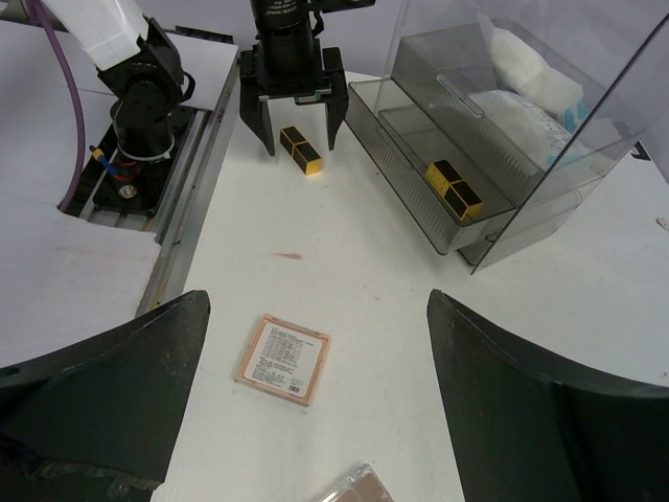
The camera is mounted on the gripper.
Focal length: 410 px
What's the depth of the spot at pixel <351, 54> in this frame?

Roughly 71.3cm

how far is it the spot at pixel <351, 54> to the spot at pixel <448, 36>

Roughly 27.4cm

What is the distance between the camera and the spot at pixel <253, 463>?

Roughly 33.5cm

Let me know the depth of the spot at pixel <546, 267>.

Roughly 51.6cm

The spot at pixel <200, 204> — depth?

Roughly 49.4cm

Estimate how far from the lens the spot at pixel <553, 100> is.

Roughly 43.2cm

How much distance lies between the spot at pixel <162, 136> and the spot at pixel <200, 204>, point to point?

Roughly 9.0cm

